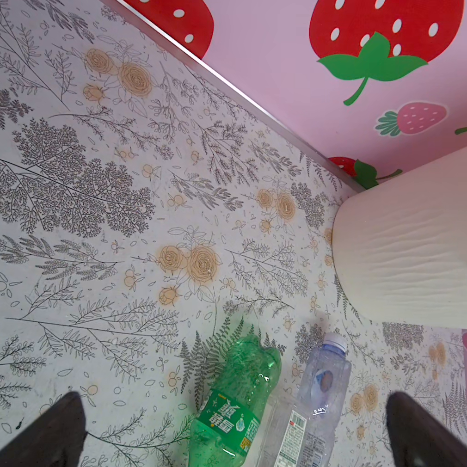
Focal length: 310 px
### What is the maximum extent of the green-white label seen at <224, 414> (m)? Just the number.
0.056

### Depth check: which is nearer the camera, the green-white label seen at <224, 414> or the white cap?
green-white label

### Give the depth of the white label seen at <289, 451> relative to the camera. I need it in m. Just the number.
0.327

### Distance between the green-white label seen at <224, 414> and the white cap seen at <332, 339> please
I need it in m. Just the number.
0.200

